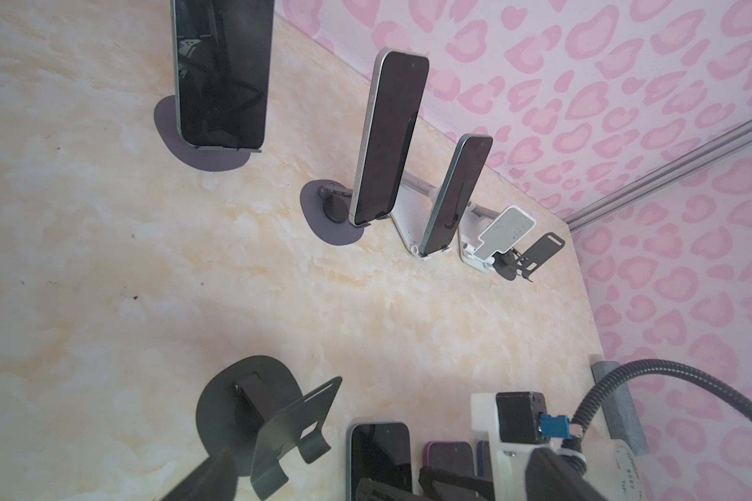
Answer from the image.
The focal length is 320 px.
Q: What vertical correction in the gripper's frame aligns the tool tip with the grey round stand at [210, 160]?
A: Up: 1.9 in
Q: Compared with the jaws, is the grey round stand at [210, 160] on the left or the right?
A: Left
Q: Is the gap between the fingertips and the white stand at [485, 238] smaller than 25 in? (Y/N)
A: Y
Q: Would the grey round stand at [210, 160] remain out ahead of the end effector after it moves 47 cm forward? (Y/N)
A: N
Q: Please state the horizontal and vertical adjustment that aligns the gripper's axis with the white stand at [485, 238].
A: Right: 6.3 in, then down: 2.9 in
